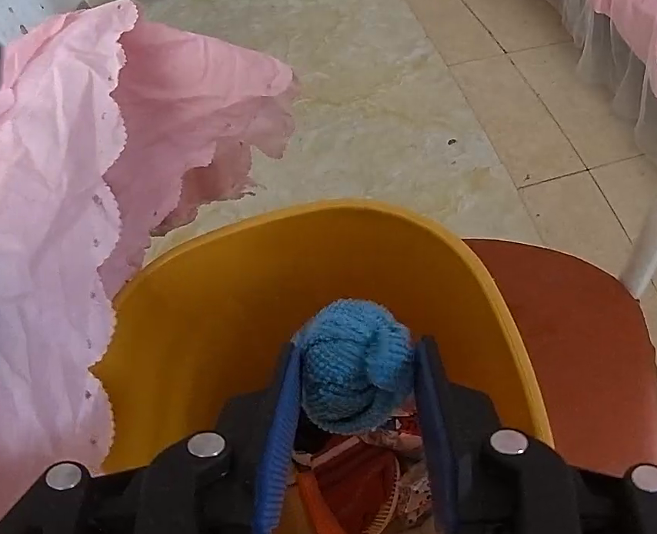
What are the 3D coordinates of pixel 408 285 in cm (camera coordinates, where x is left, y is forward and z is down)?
(-4.3, 25.2, 1.0)

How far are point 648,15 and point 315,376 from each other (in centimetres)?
104.6

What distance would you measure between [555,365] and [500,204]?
0.664 meters

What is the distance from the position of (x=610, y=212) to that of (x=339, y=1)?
1287 mm

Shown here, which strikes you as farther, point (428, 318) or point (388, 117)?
point (388, 117)

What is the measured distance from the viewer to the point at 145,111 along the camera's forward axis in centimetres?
24.9

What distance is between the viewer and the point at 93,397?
0.519 ft

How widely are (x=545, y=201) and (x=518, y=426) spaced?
0.894 metres

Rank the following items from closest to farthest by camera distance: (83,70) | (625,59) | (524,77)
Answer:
(83,70) → (625,59) → (524,77)

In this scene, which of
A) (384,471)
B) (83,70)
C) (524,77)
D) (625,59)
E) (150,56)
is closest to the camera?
(83,70)

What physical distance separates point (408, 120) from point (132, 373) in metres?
1.069

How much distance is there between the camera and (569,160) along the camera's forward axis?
0.981m

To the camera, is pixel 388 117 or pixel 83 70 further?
pixel 388 117

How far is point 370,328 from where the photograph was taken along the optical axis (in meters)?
0.117

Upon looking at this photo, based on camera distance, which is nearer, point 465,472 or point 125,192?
point 465,472

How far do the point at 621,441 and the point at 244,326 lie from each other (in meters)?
0.315

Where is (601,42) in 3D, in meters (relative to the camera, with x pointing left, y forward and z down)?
(-0.685, 0.943, -0.558)

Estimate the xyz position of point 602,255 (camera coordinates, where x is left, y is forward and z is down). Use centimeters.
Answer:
(-55.6, 84.5, -1.8)

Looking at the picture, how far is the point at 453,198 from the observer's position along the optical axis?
1.010m

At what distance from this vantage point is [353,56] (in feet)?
4.515

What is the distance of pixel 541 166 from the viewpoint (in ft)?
3.261

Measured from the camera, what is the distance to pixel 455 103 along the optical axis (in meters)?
1.164

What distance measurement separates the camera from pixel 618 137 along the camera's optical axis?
0.975 meters
